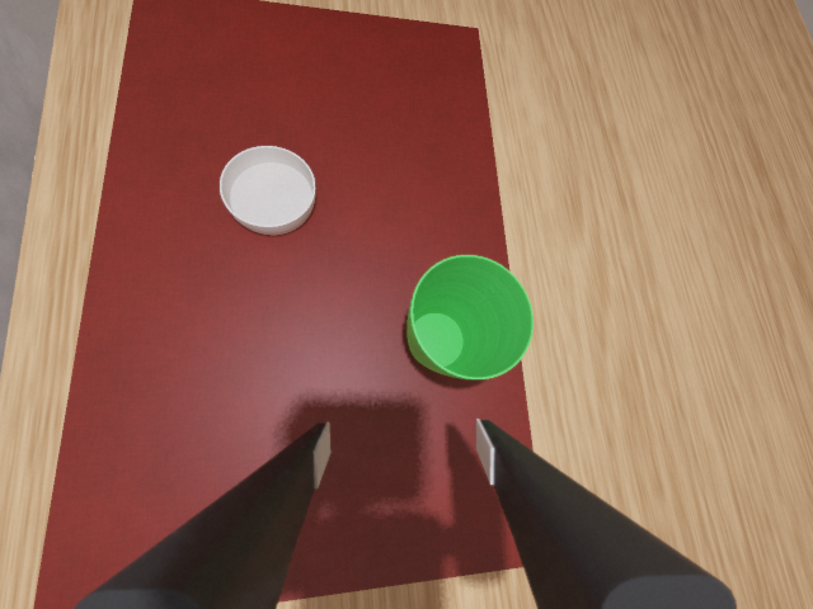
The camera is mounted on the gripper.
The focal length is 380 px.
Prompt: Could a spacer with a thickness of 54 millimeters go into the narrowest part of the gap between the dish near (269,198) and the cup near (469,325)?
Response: yes

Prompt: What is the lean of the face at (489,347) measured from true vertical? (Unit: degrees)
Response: ~10 deg

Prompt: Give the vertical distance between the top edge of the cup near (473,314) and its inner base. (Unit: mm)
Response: ~92 millimeters

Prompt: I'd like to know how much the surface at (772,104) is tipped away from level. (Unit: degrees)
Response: ~0 deg

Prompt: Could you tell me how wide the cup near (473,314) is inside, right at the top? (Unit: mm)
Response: ~76 millimeters

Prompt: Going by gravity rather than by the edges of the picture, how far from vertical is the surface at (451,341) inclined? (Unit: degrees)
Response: ~90 deg

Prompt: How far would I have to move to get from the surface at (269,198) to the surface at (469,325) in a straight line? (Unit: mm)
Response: ~200 millimeters

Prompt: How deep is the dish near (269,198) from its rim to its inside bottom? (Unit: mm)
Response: ~18 millimeters

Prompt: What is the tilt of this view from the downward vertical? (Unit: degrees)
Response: ~18 deg

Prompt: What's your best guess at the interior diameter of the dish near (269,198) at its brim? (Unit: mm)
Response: ~71 millimeters

